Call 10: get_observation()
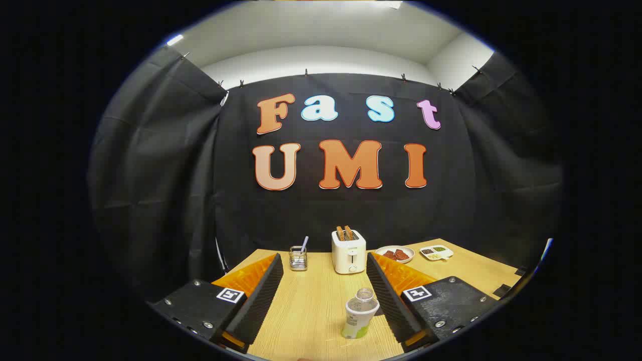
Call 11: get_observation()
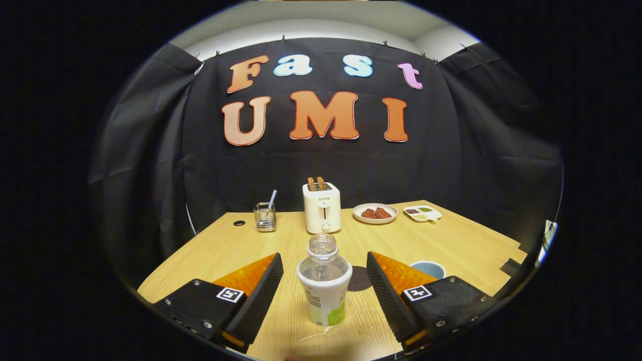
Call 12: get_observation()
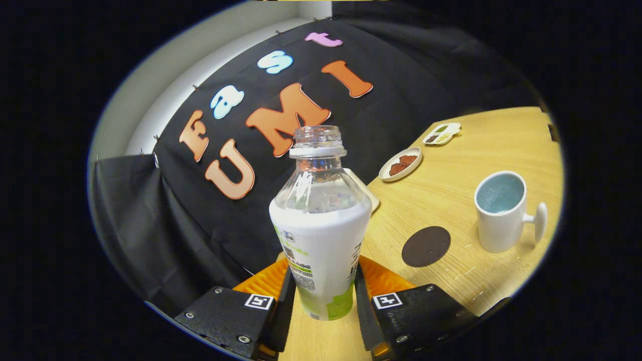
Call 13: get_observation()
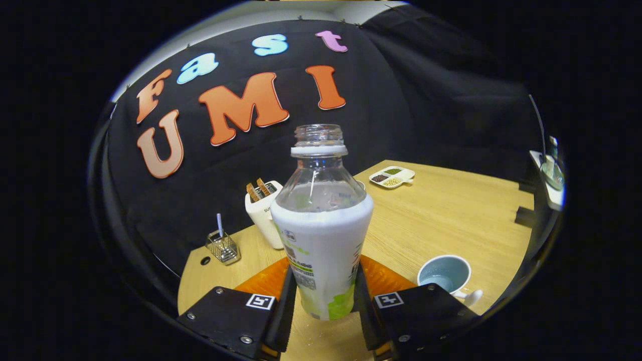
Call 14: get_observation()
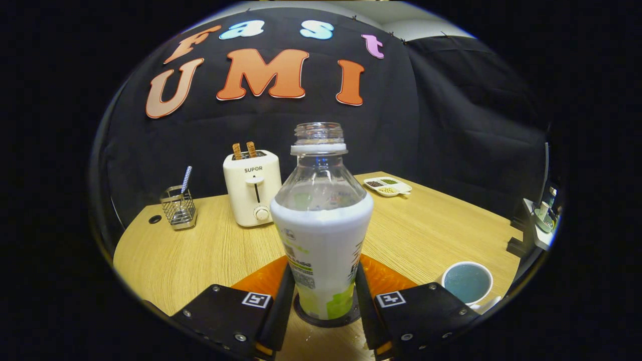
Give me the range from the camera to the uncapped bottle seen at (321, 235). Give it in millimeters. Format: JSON {"result_mm": 73}
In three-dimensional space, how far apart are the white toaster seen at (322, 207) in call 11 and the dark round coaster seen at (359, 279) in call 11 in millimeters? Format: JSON {"result_mm": 249}
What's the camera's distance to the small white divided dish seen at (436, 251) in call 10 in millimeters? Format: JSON {"result_mm": 616}
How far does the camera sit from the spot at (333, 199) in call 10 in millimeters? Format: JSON {"result_mm": 852}
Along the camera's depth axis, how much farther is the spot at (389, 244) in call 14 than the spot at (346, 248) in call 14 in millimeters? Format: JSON {"result_mm": 190}
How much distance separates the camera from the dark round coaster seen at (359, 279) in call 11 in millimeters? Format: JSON {"result_mm": 282}
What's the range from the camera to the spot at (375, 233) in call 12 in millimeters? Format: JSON {"result_mm": 350}
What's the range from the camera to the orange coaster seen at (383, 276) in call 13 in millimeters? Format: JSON {"result_mm": 95}
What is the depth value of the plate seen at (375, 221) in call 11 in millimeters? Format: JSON {"result_mm": 552}
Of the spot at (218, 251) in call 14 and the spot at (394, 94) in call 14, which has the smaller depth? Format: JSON {"result": "spot at (218, 251) in call 14"}
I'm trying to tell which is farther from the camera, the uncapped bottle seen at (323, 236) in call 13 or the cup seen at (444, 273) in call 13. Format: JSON {"result": "cup"}
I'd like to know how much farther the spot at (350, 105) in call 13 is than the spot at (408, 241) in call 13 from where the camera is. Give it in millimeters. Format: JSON {"result_mm": 441}
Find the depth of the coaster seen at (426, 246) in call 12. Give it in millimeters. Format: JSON {"result_mm": 218}
